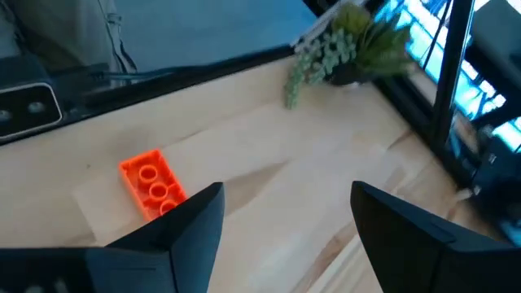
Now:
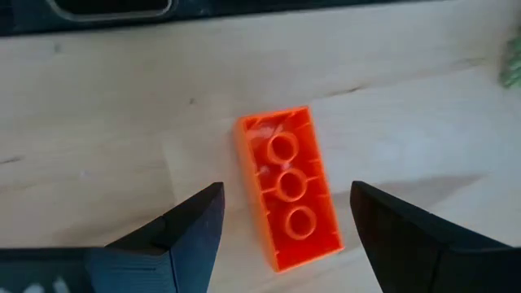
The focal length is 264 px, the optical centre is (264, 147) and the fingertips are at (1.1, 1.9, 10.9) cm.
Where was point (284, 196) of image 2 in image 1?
[155, 198]
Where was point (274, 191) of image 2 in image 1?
[149, 198]
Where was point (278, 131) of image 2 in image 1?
[143, 165]
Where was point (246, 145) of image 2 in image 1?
[126, 178]
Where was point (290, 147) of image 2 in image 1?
[154, 172]
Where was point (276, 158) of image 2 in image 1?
[146, 180]
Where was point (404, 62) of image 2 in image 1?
[223, 111]
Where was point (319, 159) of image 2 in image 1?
[171, 173]
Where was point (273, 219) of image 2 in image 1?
[151, 212]
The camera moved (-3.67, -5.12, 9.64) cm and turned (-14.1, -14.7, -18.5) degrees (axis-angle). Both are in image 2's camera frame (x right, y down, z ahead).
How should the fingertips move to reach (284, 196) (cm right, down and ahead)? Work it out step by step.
Same point in image 1: (155, 198)
Lens distortion: small
With the camera's turn undone = (155, 198) rotated by (14.1, 14.7, 18.5) degrees = (228, 108)
Shift in y = 108 − 196 = -88 px
Pixels from centre = 108 − 147 = -39 px
Depth = (focal length × move down − pixels from centre × move ahead) ÷ shift = (264 × (-5.12) − (-39) × 9.64) ÷ (-88) = (-1351.68 − (-375.96)) ÷ (-88) = -975.72 ÷ (-88) = 11.1 cm
Right of the camera = (x − centre x) × depth ÷ focal length = (284 − 264) × 11.1 ÷ 264 = 0.8 cm
Down from the camera = (y − centre y) × depth ÷ focal length = (196 − 147) × 11.1 ÷ 264 = 2.1 cm
From the fingertips = (right, down, depth) − fingertips = (0.8, 2.1, 11.1) − (1.1, 1.9, 10.9) = (-0.3, 0.2, 0.2) cm
Would closing now pinch that exact spot? yes
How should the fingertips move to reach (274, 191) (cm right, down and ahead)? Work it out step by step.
Same point in image 1: (149, 198)
Lens distortion: small
With the camera's turn undone = (149, 198) rotated by (14.1, 14.7, 18.5) degrees = (223, 106)
Shift in y = 106 − 191 = -85 px
Pixels from centre = 106 − 147 = -41 px
Depth = (focal length × move down − pixels from centre × move ahead) ÷ shift = (264 × (-5.12) − (-41) × 9.64) ÷ (-85) = (-1351.68 − (-395.24)) ÷ (-85) = -956.44 ÷ (-85) = 11.3 cm
Right of the camera = (x − centre x) × depth ÷ focal length = (274 − 264) × 11.3 ÷ 264 = 0.4 cm
Down from the camera = (y − centre y) × depth ÷ focal length = (191 − 147) × 11.3 ÷ 264 = 1.9 cm
From the fingertips = (right, down, depth) − fingertips = (0.4, 1.9, 11.3) − (1.1, 1.9, 10.9) = (-0.7, 0.0, 0.4) cm
Would closing now pinch that exact spot? yes
